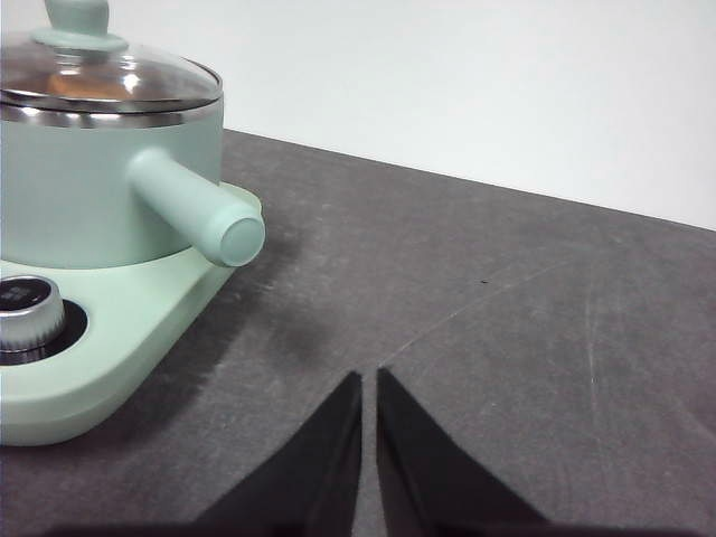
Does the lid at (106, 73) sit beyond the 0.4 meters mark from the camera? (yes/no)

No

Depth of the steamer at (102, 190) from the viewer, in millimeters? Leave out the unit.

260

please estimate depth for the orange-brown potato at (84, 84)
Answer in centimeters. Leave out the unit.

24.8

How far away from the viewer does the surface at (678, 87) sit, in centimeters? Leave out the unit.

61.1

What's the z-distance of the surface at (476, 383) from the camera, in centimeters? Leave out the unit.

33.8

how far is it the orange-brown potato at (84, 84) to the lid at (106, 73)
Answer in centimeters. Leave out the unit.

1.8

